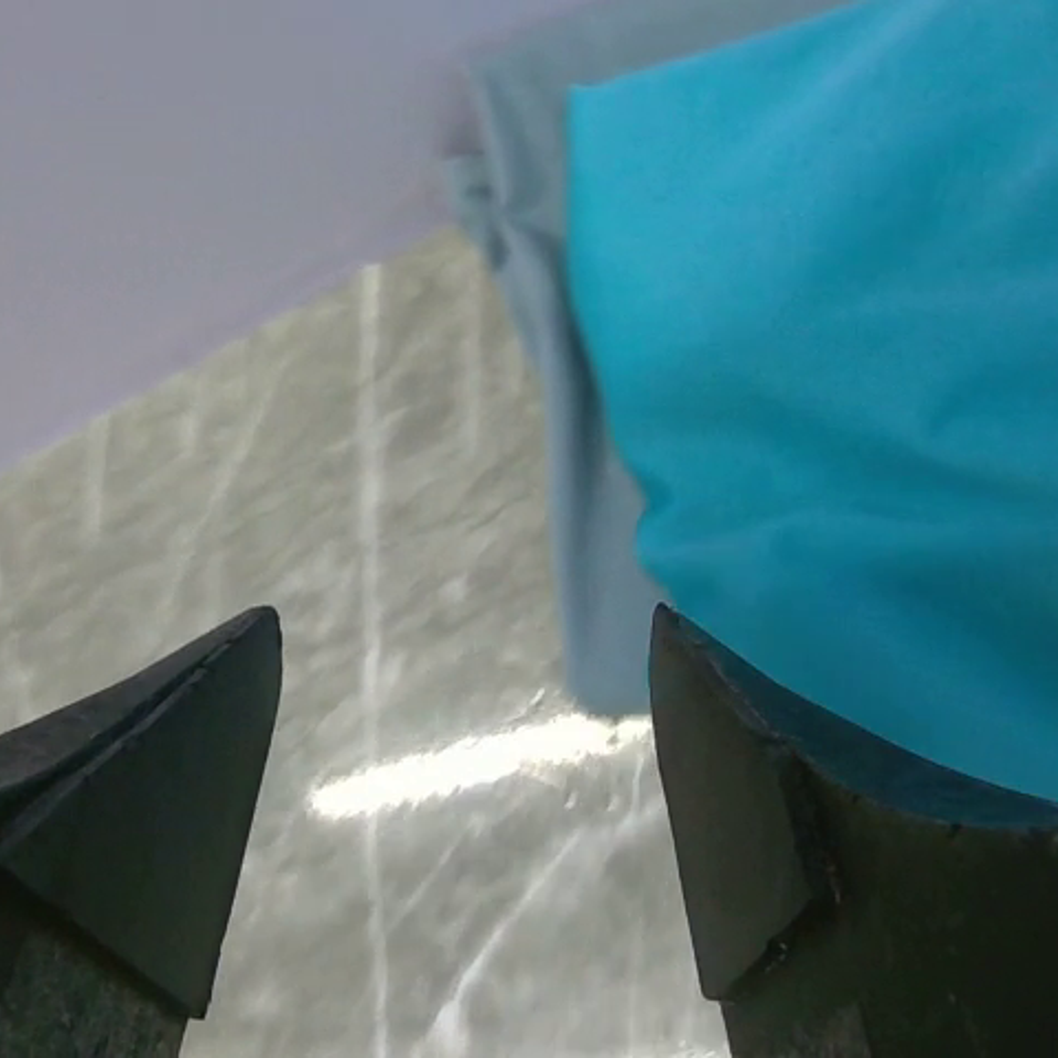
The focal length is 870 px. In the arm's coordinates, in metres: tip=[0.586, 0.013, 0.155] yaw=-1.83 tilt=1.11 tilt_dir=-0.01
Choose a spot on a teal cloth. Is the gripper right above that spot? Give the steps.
Teal cloth: at (873, 232)
Spot straight below the gripper: (669, 653)
Gap right in the image ~ 0.068 m
Gap up in the image ~ 0.095 m
Image right, in the arm's axes = (cos(yaw), sin(yaw)) = (cos(-1.83), sin(-1.83)) = (-0.256, -0.967)
Image up, in the arm's axes = (-sin(yaw), cos(yaw)) = (0.967, -0.256)
Move = gap right * image right + gap up * image up = 0.068 * (-0.256, -0.967) + 0.095 * (0.967, -0.256) = (0.074, -0.090) m
Target = tip + move = (0.586, 0.013) + (0.074, -0.090) = (0.660, -0.077) m
Length of the move = sqrt(0.074**2 + (-0.090)**2) = 0.117 m
Lined up (within 0.02 m)? 0.117 >= 0.02, so no
